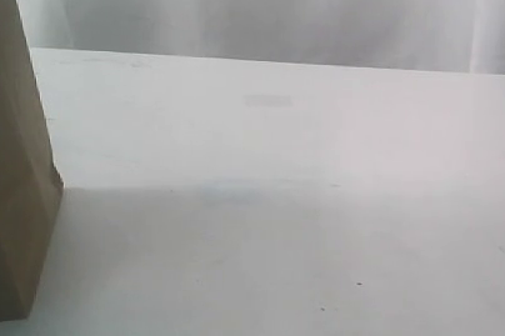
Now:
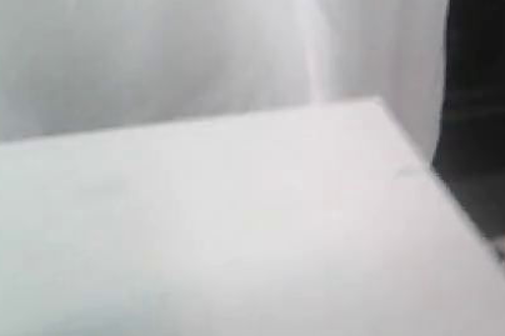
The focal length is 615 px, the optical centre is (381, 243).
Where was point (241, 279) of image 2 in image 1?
[387, 178]
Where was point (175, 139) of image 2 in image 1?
[343, 75]
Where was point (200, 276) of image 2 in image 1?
[350, 169]
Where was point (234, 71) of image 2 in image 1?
[405, 33]
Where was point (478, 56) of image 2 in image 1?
out of view
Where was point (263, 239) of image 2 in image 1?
[411, 155]
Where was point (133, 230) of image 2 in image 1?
[296, 128]
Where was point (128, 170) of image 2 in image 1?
[298, 88]
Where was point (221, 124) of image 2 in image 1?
[385, 72]
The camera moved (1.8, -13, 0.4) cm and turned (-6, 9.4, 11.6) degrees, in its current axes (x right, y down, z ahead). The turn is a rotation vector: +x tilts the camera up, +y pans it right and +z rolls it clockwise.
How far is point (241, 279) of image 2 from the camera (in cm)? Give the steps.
In image 1: (387, 178)
Lens distortion: small
With the camera's turn undone = (387, 178) rotated by (6, -9.4, -11.6) degrees = (265, 121)
Shift in y = 121 - 279 = -158 px
Pixels from centre = 121 - 243 = -122 px
Depth = (focal length * move down - pixels from centre * move ahead) / shift = (615 * (-13) - (-122) * 0.4) / (-158) = (-7995 - (-48.8)) / (-158) = -7946.2 / (-158) = 50.3 cm
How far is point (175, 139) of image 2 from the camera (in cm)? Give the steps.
In image 1: (343, 75)
Lens distortion: small
With the camera's turn undone = (343, 75) rotated by (6, -9.4, -11.6) degrees = (195, 20)
Shift in y = 20 - 139 = -119 px
Pixels from centre = 20 - 243 = -223 px
Depth = (focal length * move down - pixels from centre * move ahead) / shift = (615 * (-13) - (-223) * 0.4) / (-119) = (-7995 - (-89.2)) / (-119) = -7905.8 / (-119) = 66.4 cm
